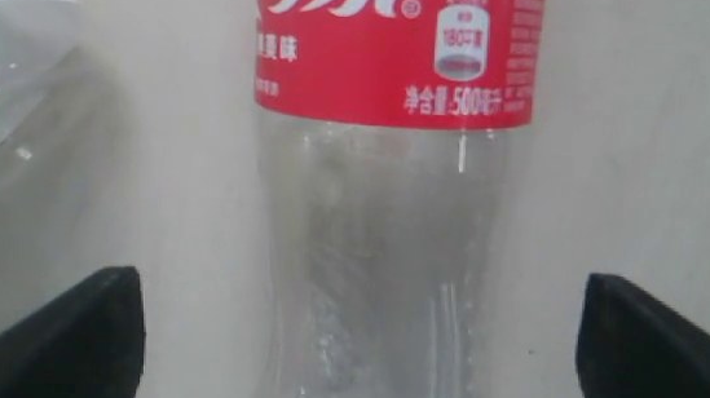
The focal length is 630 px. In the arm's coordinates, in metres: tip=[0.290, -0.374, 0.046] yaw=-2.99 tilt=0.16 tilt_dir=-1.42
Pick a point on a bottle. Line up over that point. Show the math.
Bottle: at (384, 190)
Where the gripper would land: (367, 215)
Gap right in the image ≈ 0.004 m
Gap up in the image ≈ 0.007 m
Image right, in the arm's axes = (cos(yaw), sin(yaw)) = (cos(-2.99), sin(-2.99)) = (-0.989, -0.151)
Image up, in the arm's axes = (-sin(yaw), cos(yaw)) = (0.151, -0.989)
Move = gap right · image right + gap up · image up = 0.004 · (-0.989, -0.151) + 0.007 · (0.151, -0.989) = (-0.003, -0.008) m
New position = tip + move = (0.290, -0.374) + (-0.003, -0.008) = (0.287, -0.382) m
Distance to move = √((-0.003)² + (-0.008)²) = 0.009 m
Lined up before the move (within 0.02 m)? 0.009 < 0.02, so yes
